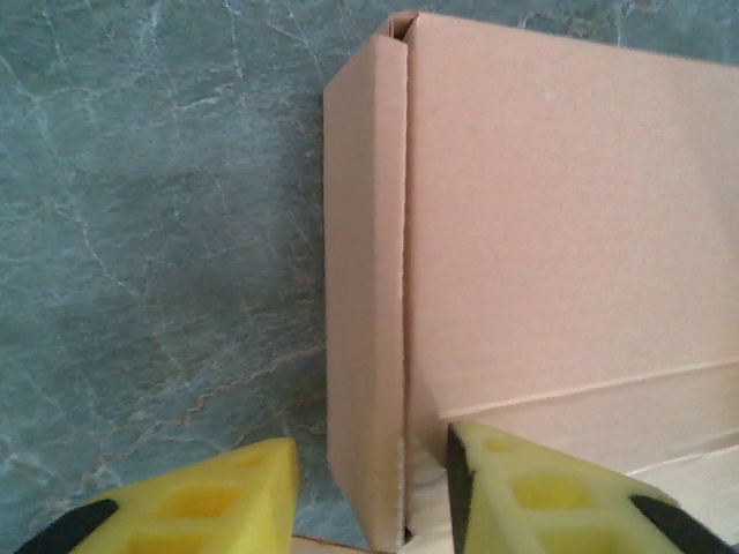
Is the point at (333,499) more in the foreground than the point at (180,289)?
No

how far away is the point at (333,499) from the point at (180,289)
75 millimeters

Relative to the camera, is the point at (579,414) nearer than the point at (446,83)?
No

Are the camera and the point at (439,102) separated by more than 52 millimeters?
Yes

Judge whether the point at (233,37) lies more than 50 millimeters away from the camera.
Yes

